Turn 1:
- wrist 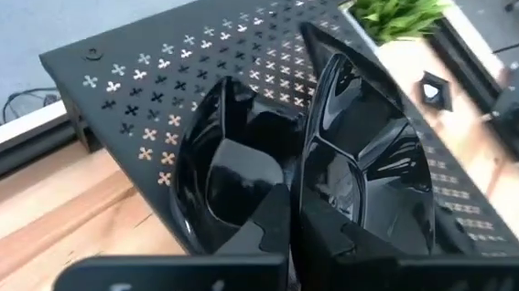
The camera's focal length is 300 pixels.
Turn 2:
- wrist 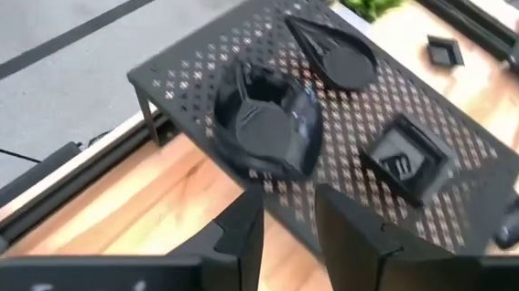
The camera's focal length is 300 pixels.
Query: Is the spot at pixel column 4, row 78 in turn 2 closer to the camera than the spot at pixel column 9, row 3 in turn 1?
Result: no
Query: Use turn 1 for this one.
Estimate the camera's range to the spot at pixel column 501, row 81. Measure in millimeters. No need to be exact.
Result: 579 millimetres
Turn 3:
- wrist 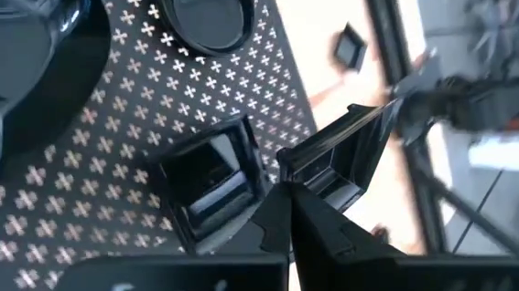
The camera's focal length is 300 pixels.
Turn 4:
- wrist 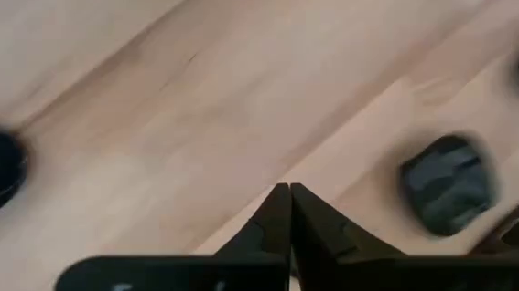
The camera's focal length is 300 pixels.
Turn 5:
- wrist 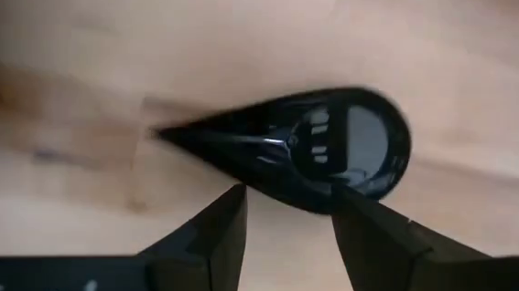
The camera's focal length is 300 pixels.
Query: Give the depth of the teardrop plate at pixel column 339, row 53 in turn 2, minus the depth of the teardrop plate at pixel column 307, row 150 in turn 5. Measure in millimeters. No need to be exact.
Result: 156 millimetres
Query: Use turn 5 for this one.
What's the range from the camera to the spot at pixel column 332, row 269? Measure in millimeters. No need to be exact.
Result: 137 millimetres
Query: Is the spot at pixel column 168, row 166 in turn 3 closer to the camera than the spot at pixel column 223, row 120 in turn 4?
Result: yes
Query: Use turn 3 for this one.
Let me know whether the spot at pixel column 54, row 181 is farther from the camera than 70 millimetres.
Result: yes
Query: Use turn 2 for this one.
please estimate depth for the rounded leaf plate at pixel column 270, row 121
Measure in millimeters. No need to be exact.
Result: 240 millimetres
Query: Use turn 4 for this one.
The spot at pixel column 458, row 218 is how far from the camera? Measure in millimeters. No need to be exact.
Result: 245 millimetres
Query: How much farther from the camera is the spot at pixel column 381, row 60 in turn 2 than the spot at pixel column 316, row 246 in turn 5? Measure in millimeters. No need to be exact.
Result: 176 millimetres
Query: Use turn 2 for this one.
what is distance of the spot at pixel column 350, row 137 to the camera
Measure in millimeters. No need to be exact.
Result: 262 millimetres
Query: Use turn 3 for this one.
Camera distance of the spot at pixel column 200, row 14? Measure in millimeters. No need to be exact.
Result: 163 millimetres
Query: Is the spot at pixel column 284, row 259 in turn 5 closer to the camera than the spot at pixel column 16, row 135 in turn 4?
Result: yes
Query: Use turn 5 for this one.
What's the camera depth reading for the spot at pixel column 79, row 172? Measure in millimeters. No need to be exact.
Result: 110 millimetres
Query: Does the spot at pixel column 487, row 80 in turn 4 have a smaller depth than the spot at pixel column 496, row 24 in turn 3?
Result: yes
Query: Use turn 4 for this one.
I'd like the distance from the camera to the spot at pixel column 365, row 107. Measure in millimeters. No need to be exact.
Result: 233 millimetres
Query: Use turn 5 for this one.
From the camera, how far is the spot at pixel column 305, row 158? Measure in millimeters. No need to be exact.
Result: 114 millimetres
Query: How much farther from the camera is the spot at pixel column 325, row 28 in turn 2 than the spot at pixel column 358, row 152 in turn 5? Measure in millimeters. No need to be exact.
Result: 156 millimetres
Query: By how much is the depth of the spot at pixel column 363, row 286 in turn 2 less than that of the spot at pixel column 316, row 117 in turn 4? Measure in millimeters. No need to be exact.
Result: 160 millimetres
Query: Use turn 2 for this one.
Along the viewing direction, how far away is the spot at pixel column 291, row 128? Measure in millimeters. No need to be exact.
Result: 239 millimetres
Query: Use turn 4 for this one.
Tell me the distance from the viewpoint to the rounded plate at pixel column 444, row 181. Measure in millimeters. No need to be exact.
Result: 235 millimetres
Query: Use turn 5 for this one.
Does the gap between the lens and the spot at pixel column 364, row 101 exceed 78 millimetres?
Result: yes
